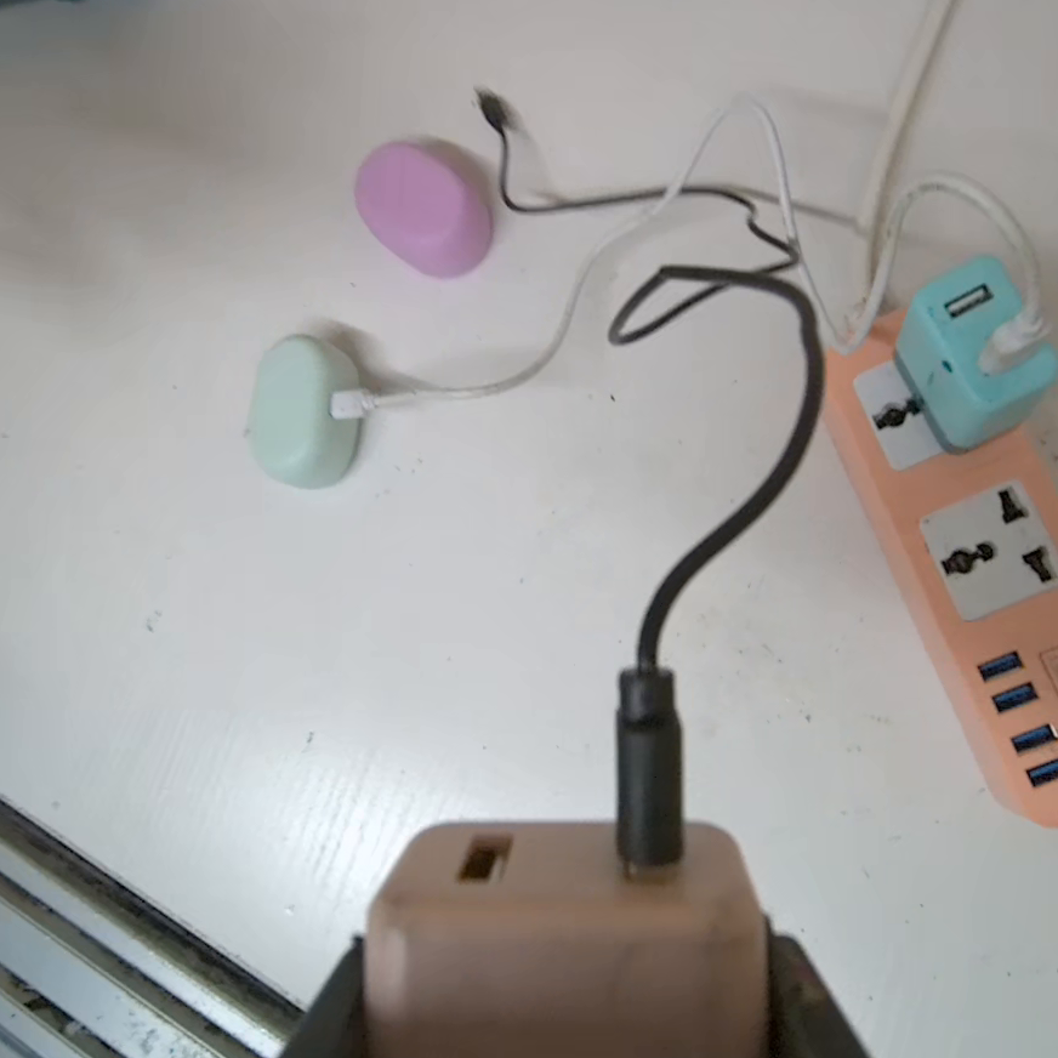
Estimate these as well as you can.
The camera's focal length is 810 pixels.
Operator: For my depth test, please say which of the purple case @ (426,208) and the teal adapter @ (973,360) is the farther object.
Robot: The purple case.
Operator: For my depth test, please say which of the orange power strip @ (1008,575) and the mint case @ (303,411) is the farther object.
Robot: The mint case.
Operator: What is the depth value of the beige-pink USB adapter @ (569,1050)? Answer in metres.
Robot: Around 0.074 m.
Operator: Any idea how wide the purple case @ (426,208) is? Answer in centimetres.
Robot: Around 4.1 cm.
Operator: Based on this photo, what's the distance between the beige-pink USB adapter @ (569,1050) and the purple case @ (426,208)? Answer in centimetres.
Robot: Around 31.8 cm.
